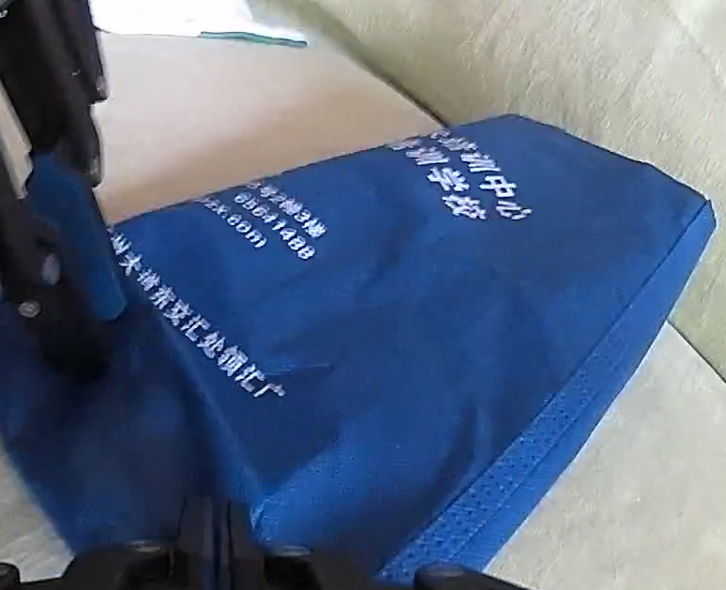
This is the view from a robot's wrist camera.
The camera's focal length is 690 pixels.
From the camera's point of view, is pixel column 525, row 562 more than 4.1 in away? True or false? True
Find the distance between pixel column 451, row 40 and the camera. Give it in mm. 618 mm
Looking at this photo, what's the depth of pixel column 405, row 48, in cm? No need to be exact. 65 cm
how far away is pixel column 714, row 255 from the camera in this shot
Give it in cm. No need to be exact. 52 cm
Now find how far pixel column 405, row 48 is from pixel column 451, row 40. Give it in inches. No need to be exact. 2 in
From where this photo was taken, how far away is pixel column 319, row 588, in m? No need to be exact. 0.08 m
